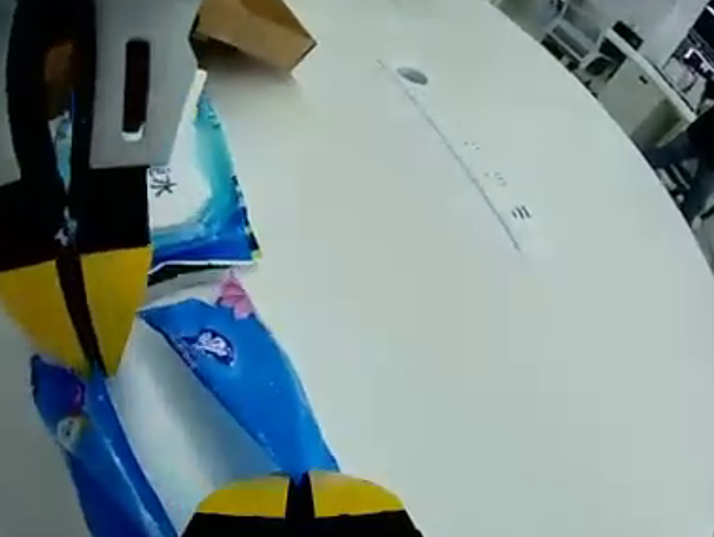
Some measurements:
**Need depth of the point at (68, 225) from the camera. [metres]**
Around 0.088 metres.

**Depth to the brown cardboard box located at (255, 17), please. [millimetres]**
The depth is 270 millimetres.

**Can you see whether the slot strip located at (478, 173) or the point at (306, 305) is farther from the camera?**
The slot strip located at (478, 173) is the more distant one.

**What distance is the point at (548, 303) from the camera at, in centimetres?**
Roughly 31.3 centimetres from the viewpoint.

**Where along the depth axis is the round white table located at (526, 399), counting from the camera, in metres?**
0.255 metres from the camera.

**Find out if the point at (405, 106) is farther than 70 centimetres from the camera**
No

